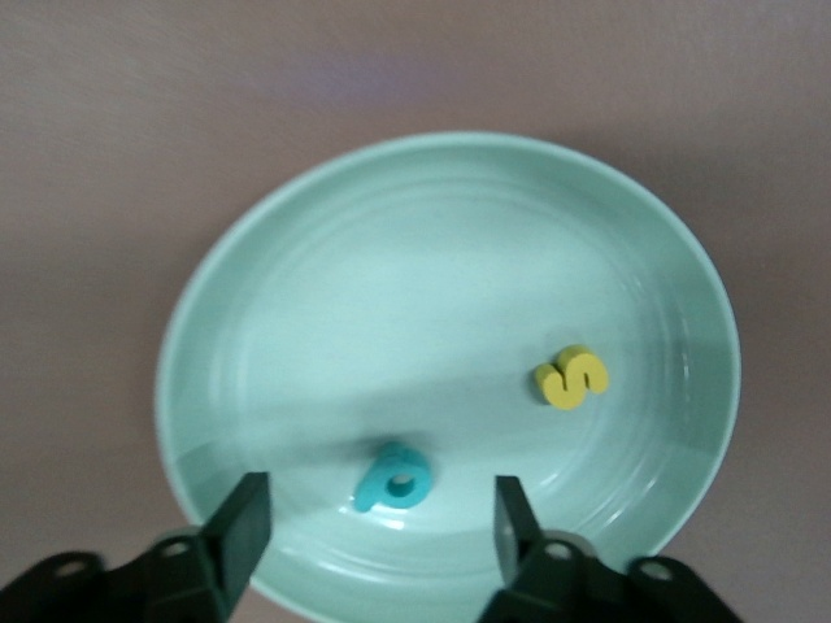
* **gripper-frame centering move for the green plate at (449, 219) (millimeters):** 21 right, 90 up
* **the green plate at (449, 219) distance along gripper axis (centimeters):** 1.6
